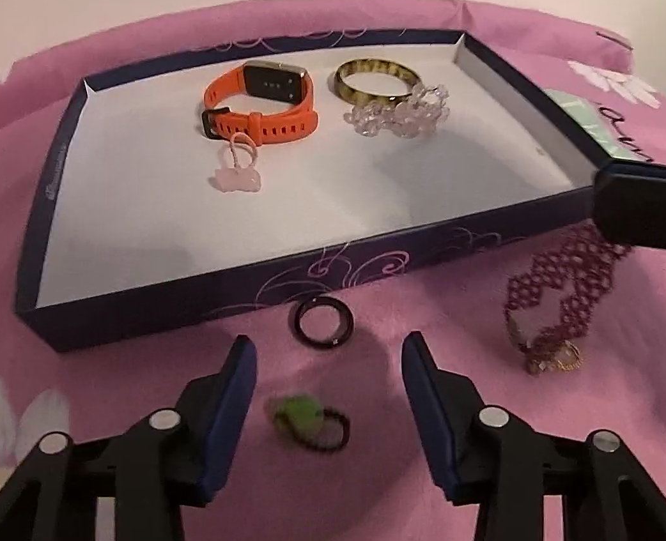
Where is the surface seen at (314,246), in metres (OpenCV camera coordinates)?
(-0.008, -0.010, 0.167)

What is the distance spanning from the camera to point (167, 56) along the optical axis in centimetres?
21.5

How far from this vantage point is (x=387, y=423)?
126mm

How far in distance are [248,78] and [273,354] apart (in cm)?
17.5

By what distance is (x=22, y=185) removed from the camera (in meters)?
0.179

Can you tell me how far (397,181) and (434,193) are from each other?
19mm

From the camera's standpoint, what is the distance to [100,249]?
0.513 ft

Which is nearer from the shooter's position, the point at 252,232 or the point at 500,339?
the point at 500,339

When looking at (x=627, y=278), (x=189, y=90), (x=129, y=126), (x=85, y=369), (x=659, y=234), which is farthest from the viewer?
(x=189, y=90)

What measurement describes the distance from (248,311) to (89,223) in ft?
0.313

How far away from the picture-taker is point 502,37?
13.27 inches

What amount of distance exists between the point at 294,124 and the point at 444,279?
4.32 inches

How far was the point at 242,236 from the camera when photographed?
16.7cm

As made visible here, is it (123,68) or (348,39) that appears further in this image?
(348,39)

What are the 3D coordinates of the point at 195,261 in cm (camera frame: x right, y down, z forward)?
(-5.7, -0.3, 15.8)

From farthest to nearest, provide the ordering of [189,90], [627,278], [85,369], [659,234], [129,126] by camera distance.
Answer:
[189,90] > [129,126] > [627,278] > [85,369] > [659,234]

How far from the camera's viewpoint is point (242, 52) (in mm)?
232

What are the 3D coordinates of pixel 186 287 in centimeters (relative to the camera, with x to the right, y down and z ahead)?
(-4.8, 0.6, 12.2)

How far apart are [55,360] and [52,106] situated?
0.199 metres

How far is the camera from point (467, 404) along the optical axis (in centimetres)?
8.4

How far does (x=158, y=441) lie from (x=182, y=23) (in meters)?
0.307

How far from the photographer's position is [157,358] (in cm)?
13.3

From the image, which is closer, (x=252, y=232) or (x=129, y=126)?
(x=252, y=232)
